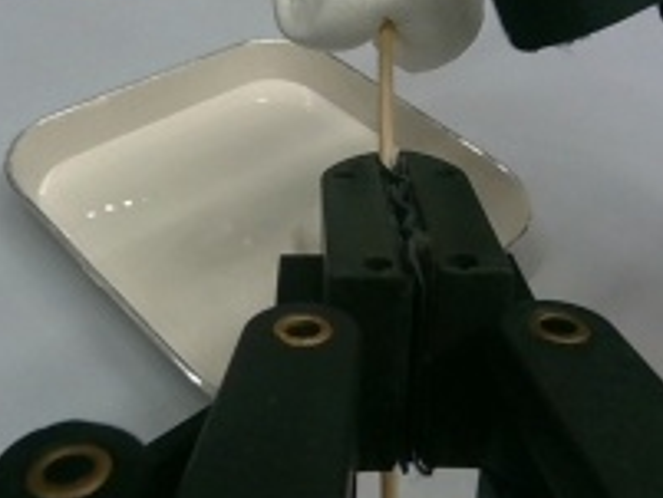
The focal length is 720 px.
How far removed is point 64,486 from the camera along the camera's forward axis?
59 mm

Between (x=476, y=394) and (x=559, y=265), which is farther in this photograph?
(x=559, y=265)

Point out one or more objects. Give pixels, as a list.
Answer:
- skewer (384, 100)

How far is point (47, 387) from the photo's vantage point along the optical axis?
0.691 ft

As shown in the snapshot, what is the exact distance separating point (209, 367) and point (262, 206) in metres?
0.074

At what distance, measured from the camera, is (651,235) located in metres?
0.295

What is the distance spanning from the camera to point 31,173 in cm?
25.5

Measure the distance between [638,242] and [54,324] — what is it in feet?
0.730

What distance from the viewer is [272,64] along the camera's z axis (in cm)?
32.3

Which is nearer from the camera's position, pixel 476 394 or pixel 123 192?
pixel 476 394

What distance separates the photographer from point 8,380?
210 mm

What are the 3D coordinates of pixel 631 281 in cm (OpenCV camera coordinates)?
(11.4, 1.2, 27.5)

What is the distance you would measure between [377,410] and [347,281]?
15 mm

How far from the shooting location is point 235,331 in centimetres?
23.1

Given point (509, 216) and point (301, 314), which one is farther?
point (509, 216)

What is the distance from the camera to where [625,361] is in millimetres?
70

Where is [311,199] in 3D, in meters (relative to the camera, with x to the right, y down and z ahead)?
(-0.008, -0.020, 0.278)

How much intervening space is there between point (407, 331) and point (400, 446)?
15 millimetres
